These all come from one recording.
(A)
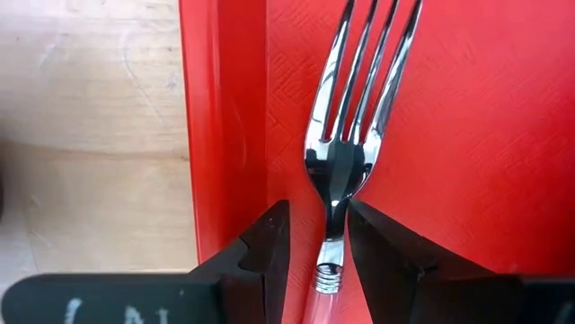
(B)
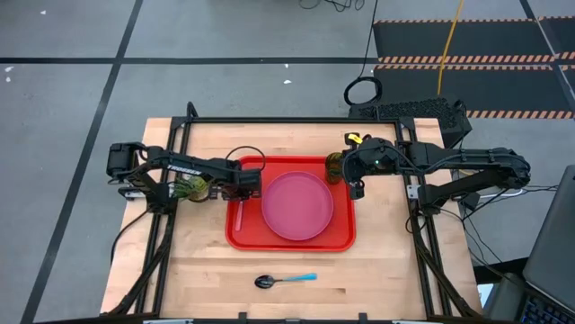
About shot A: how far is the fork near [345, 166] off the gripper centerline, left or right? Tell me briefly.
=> Something like 1.0 cm to the right.
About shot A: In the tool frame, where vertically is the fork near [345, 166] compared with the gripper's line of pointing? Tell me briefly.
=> About 2.0 cm up.
